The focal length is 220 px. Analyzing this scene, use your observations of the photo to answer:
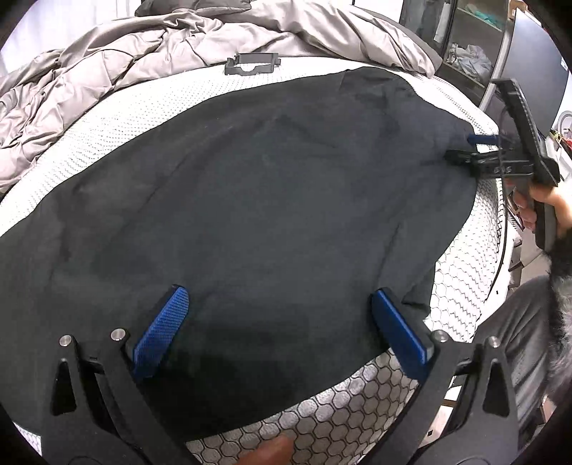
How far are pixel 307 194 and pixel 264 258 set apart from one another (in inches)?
2.49

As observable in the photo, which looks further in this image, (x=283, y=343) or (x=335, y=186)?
(x=335, y=186)

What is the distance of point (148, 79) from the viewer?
40.5 cm

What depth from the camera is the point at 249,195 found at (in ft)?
0.554

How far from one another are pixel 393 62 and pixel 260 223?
2.718ft

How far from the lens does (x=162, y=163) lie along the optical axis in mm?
180

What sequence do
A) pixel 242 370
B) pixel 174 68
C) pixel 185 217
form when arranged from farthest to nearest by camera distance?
pixel 174 68
pixel 185 217
pixel 242 370

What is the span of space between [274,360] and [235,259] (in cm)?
6.8

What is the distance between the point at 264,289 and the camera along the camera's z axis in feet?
0.431

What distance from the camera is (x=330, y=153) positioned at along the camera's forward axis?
0.637 ft

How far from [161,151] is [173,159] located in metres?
0.022

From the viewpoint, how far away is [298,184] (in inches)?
6.92

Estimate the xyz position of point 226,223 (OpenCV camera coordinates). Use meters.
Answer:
(-0.038, -0.005, 0.157)

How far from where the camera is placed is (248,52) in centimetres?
45.2

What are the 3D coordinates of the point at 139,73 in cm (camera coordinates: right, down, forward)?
(-36.8, -41.3, 38.8)

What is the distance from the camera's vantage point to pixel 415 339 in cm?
7.1

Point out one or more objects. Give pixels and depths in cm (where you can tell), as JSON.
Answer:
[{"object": "comforter", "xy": [143, 54]}, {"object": "pants", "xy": [250, 200], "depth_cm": 16.6}, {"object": "mattress", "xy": [136, 107]}]

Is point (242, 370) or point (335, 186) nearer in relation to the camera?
point (242, 370)
